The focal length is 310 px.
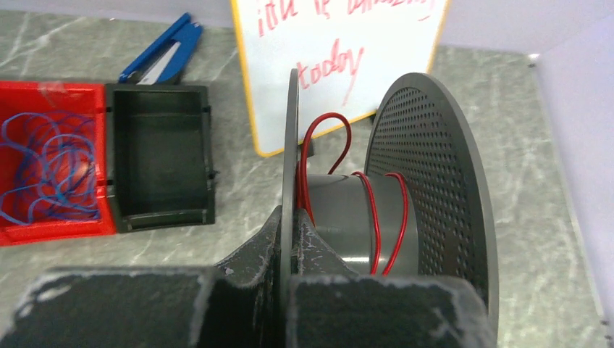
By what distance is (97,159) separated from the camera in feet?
1.18

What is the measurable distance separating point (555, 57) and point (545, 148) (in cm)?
23.6

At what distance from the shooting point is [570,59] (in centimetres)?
71.9

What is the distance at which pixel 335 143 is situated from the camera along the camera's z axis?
0.55 m

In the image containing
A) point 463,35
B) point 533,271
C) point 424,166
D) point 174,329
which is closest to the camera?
point 174,329

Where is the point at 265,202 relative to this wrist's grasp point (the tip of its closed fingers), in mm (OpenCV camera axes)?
(-57, 24, 337)

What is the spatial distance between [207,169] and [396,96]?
10.85 inches

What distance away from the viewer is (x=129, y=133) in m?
0.45

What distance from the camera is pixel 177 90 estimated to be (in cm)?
40.3

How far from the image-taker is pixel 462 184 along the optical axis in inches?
4.42

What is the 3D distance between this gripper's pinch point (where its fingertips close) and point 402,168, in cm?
6.8

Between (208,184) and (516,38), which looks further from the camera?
(516,38)

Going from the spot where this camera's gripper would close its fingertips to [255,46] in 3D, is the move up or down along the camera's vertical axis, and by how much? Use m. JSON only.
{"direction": "up", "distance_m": 0.165}

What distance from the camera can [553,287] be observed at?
62.6cm

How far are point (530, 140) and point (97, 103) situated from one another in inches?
32.33

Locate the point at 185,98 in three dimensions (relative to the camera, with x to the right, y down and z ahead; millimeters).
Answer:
(-165, -105, 426)

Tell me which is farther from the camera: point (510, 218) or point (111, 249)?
point (510, 218)

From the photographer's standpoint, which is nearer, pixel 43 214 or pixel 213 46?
pixel 43 214

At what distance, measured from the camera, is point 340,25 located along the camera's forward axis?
400mm

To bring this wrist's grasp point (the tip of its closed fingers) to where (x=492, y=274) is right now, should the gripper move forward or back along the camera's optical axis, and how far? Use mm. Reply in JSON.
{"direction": "back", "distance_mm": 53}

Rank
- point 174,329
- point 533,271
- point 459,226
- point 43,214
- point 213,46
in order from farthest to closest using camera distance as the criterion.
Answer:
point 533,271 → point 213,46 → point 43,214 → point 459,226 → point 174,329

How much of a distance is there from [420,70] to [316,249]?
54.2 centimetres

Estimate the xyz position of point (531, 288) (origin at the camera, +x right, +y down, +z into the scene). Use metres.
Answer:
(0.444, 0.222, 0.608)

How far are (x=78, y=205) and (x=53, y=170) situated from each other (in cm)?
5.8

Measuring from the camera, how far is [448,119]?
0.13 metres

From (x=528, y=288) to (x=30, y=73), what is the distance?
35.81 inches

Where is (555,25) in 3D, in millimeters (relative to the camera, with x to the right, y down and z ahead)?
(535, -323, 663)
